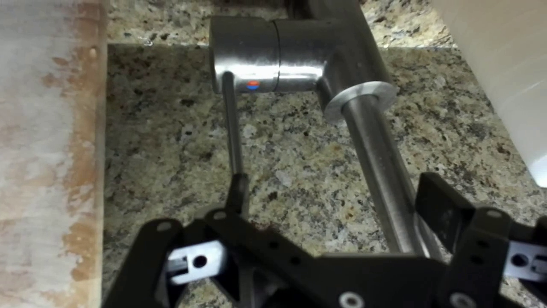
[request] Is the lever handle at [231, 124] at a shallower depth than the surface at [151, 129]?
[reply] Yes.
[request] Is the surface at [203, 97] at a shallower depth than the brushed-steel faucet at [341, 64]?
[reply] No.
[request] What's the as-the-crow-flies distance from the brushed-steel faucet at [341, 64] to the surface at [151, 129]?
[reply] About 14.0 cm.
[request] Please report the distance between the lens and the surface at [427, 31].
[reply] About 30.4 cm.
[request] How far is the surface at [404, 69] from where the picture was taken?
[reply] About 30.4 cm.
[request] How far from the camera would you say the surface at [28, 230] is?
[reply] About 12.0 cm.
